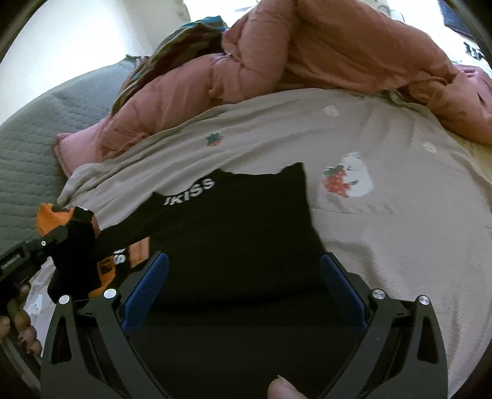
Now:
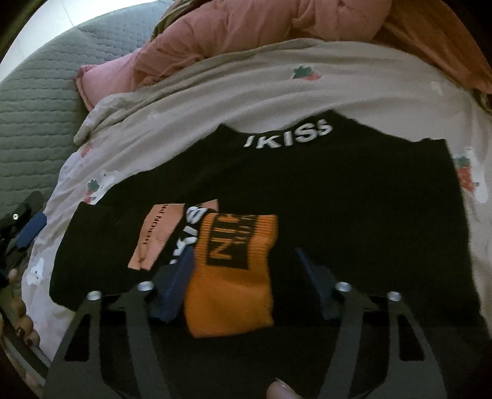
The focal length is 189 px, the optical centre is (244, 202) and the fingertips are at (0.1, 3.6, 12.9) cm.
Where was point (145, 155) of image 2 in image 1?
[113, 214]
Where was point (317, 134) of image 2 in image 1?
[203, 189]
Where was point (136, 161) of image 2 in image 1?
[108, 219]
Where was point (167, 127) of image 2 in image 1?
[125, 194]
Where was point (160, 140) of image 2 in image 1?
[121, 204]
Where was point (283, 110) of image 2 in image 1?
[192, 174]
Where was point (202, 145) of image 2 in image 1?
[144, 205]
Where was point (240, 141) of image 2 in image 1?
[163, 201]
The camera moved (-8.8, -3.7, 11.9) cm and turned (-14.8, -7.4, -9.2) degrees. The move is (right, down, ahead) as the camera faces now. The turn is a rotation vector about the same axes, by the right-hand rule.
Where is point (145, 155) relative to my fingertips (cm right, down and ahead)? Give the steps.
In image 1: (113, 214)
Lens distortion: too large to triangulate
Depth: about 25.7 cm
Right of the camera: about -15.2 cm
Down from the camera: about -7.2 cm
From the fingertips = (right, down, depth) - fingertips = (-15.2, -7.2, 25.7) - (0.1, 3.6, 12.9) = (-15.3, -10.8, 12.8) cm
Between the fingers? no
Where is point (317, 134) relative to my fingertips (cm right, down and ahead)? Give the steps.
In image 1: (203, 189)
Lens distortion: too large to triangulate
Depth: about 17.0 cm
Right of the camera: about 7.3 cm
Down from the camera: about -6.8 cm
From the fingertips = (right, down, depth) - fingertips = (7.3, -6.8, 17.0) - (0.1, 3.6, 12.9) = (7.2, -10.4, 4.1) cm
Between the fingers? no
